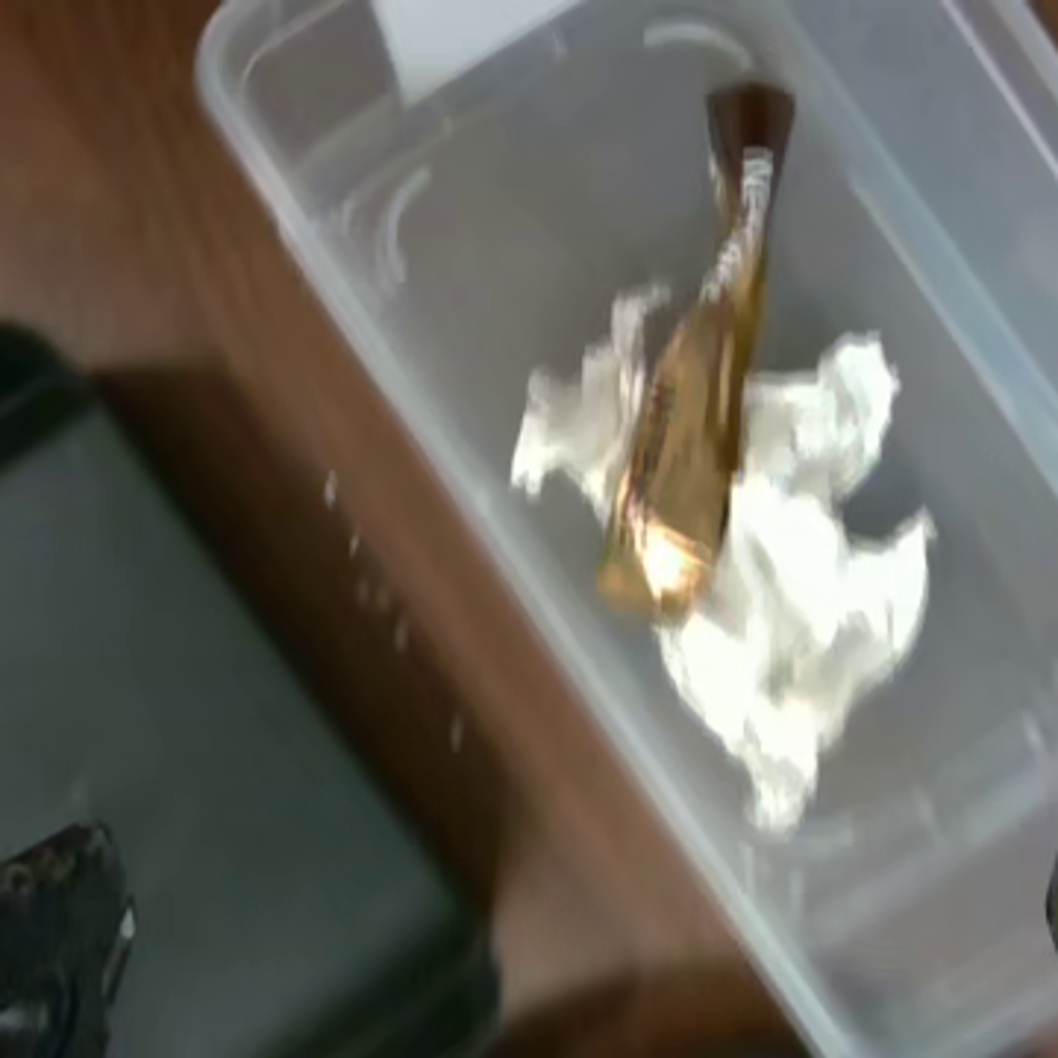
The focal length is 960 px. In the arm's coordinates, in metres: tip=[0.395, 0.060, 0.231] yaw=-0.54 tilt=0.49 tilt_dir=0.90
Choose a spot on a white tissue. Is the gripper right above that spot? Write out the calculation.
White tissue: pixel (794, 636)
Going straight down, the gripper lands at: (548, 649)
Error right in the image ≈ 0.080 m
Error up in the image ≈ 0.007 m
Image right, in the arm's axes = (cos(yaw), sin(yaw)) = (cos(-0.54), sin(-0.54)) = (0.858, -0.514)
Image up, in the arm's axes = (-sin(yaw), cos(yaw)) = (0.514, 0.858)
Move = error right × image right + error up × image up = 0.080 × (0.858, -0.514) + 0.007 × (0.514, 0.858) = (0.072, -0.035) m
Target = tip + move = (0.395, 0.060) + (0.072, -0.035) = (0.467, 0.025) m
Length of the move = √(0.072² + (-0.035)²) = 0.080 m
Lined up (within 0.02 m)? 0.080 ≥ 0.02, so no
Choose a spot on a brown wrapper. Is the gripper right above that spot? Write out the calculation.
Brown wrapper: pixel (686, 445)
Going straight down, the gripper lands at: (548, 649)
Error right in the image ≈ 0.042 m
Error up in the image ≈ 0.067 m
Image right, in the arm's axes = (cos(yaw), sin(yaw)) = (cos(-0.54), sin(-0.54)) = (0.858, -0.514)
Image up, in the arm's axes = (-sin(yaw), cos(yaw)) = (0.514, 0.858)
Move = error right × image right + error up × image up = 0.042 × (0.858, -0.514) + 0.067 × (0.514, 0.858) = (0.070, 0.036) m
Target = tip + move = (0.395, 0.060) + (0.070, 0.036) = (0.465, 0.096) m
Length of the move = √(0.070² + 0.036²) = 0.079 m
Lined up (within 0.02 m)? 0.079 ≥ 0.02, so no
